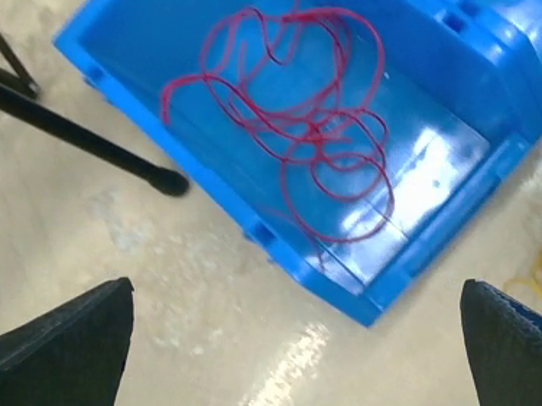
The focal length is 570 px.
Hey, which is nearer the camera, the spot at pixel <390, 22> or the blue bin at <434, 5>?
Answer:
The blue bin at <434, 5>
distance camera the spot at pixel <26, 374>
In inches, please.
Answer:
About 3.8 inches
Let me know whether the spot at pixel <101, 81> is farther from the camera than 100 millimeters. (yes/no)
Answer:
Yes
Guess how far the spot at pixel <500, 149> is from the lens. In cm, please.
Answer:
About 30.7 centimeters
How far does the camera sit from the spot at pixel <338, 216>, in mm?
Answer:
About 381 millimeters
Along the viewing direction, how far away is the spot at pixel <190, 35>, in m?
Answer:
About 0.396 meters
